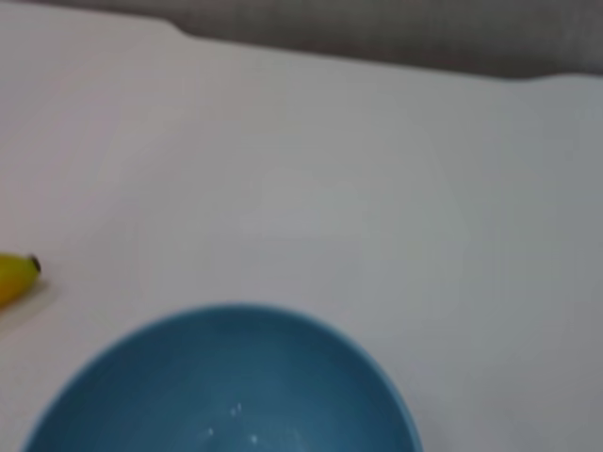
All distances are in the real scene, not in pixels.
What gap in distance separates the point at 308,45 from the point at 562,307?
0.368m

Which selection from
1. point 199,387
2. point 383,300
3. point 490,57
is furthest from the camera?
point 490,57

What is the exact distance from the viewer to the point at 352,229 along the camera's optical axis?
36.7 centimetres

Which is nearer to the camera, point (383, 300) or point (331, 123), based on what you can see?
point (383, 300)

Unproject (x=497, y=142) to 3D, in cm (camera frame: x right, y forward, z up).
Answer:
(13.9, 41.9, 6.2)

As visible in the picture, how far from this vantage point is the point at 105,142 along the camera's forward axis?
45.0cm

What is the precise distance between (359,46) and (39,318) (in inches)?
14.80

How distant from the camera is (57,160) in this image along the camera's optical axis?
0.438 meters

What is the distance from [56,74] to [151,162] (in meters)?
0.179

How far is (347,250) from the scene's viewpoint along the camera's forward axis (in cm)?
35.4

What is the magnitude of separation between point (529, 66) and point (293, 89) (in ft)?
0.683

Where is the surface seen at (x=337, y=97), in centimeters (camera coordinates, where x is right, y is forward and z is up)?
(2.5, 47.4, 10.8)

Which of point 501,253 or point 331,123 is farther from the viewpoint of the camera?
point 331,123

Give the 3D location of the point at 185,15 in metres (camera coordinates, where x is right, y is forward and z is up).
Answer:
(-0.128, 0.601, 0.222)

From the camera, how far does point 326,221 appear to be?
0.373 m

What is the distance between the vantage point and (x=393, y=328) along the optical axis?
0.311m

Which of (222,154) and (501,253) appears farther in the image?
(222,154)

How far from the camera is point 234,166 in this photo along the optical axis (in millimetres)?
419

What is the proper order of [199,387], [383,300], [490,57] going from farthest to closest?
[490,57] > [383,300] > [199,387]

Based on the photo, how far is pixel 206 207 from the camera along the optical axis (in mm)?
390

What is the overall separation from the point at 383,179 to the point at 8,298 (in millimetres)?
247

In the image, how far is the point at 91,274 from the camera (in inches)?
13.90

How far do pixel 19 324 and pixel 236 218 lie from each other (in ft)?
0.463
